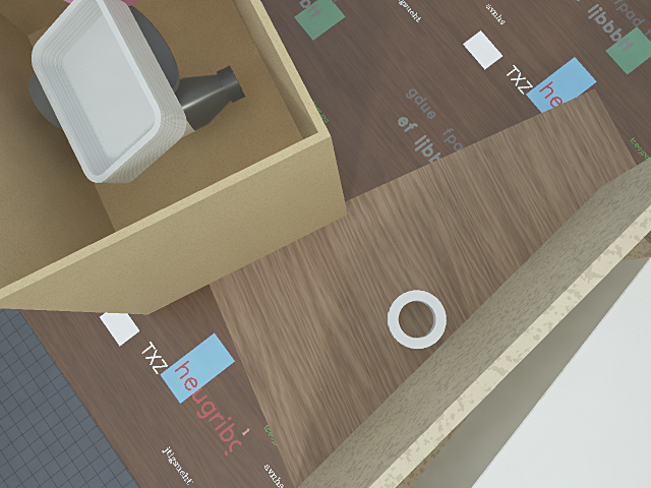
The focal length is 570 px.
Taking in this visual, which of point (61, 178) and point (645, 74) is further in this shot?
point (645, 74)

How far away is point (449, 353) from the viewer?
423 mm

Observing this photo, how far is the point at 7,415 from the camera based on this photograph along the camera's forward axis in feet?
4.47

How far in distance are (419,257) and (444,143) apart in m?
0.11

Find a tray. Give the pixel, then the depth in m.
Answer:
(107, 90), 0.412 m

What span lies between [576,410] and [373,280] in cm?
20.1

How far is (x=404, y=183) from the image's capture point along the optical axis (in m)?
0.52

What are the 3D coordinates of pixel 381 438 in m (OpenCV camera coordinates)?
(0.036, 0.122, 0.358)

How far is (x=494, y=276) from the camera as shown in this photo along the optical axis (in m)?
0.50

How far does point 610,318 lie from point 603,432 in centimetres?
7.6

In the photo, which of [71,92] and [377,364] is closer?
[71,92]

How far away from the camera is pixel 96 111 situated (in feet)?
1.37

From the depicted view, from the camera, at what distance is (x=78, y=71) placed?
423 mm

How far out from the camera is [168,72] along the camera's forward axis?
48.5 cm

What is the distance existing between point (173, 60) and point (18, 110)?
124mm

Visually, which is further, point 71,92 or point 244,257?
point 244,257

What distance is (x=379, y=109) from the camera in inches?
21.00

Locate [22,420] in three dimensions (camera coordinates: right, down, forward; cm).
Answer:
(-69.2, 40.5, 135.9)
